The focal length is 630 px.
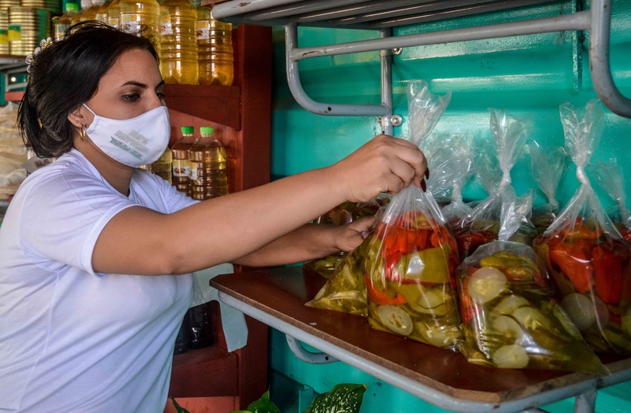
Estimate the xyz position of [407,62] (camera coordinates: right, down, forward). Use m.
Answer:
(0.22, -0.34, 1.47)

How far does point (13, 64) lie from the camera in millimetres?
3229

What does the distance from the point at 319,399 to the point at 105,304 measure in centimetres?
53

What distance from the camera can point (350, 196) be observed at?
91 cm

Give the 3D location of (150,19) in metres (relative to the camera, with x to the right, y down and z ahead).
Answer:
(-0.55, -0.62, 2.09)

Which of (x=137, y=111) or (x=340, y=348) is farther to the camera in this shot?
(x=137, y=111)

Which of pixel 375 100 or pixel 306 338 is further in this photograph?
pixel 375 100

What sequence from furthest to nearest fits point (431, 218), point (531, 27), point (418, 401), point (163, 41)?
point (163, 41)
point (418, 401)
point (431, 218)
point (531, 27)

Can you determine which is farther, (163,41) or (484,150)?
(163,41)

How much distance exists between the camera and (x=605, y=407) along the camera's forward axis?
1121mm

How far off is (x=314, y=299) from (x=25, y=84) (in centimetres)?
255

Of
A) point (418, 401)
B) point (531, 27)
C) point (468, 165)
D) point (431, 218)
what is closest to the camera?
point (531, 27)

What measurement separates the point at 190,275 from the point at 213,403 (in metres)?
0.74

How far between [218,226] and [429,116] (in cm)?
37

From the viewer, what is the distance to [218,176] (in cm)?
197

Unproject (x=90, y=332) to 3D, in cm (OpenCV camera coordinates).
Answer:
(-45, 25, 125)

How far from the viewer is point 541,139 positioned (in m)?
1.18

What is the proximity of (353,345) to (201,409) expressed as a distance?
55.3 inches

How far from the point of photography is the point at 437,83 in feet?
4.56

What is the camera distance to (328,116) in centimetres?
178

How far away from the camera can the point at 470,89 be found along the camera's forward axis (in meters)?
1.32

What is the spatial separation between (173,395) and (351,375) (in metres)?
0.53

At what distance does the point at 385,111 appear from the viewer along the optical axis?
56.6 inches
